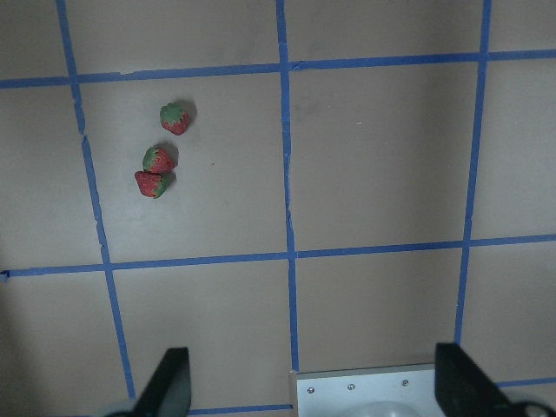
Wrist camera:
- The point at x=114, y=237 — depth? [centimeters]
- The camera is 52 cm from the point at x=114, y=237.
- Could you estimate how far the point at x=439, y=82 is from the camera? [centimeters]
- The camera is 48 cm from the point at x=439, y=82.
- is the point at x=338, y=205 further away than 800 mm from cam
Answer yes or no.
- no
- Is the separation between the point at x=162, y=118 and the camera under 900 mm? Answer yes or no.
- yes
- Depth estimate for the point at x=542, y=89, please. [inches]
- Maybe 19 in.
